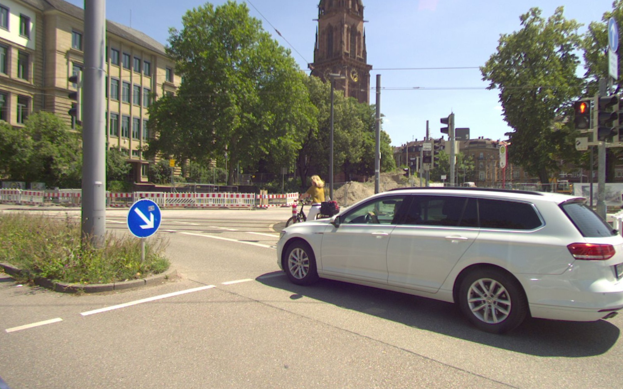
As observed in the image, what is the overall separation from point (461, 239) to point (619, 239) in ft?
4.46

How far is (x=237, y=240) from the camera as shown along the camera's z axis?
39.0 feet

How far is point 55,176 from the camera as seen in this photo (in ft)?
124

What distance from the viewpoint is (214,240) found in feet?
38.4

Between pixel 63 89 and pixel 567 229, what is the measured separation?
52319 mm

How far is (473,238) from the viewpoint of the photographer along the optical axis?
14.1ft

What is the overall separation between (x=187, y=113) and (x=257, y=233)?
30855 mm

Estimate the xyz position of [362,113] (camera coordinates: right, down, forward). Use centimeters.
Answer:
(981, -1517, 7886)

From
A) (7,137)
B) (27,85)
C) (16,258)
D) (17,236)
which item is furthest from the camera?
(27,85)

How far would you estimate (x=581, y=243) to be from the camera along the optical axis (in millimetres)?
3651

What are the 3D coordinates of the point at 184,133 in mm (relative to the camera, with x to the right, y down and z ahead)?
(-12378, -5884, 40796)

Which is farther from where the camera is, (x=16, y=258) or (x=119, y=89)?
(x=119, y=89)

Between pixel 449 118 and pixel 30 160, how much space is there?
38488 mm

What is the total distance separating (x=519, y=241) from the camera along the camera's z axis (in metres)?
3.98

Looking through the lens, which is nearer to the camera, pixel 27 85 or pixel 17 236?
pixel 17 236

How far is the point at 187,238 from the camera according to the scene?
12.1m

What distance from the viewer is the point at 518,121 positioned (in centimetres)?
4253

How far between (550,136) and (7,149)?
53.2 metres

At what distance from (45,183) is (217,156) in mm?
15844

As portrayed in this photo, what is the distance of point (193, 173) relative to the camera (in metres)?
62.6

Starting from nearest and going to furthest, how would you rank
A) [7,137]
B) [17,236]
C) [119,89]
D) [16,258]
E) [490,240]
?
[490,240]
[16,258]
[17,236]
[7,137]
[119,89]

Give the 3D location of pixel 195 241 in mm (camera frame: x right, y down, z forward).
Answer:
(-3105, 1215, 11255)

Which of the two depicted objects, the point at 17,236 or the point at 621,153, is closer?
the point at 17,236
